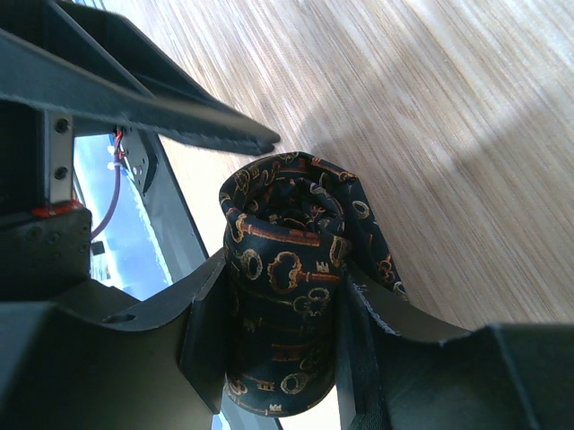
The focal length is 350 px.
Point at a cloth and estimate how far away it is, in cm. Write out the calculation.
Position in the image: (298, 212)
Opposite edges: (310, 155), (316, 403)
Apparent size = √((316 − 310)² + (403 − 155)²) = 248 px
Actual size ≈ 9.4 cm
Distance = focal length × actual size ÷ apparent size = 350 × 9.4 ÷ 248 = 13.3 cm
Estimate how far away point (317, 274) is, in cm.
10.0
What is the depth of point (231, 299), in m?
0.11
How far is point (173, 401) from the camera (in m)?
0.07
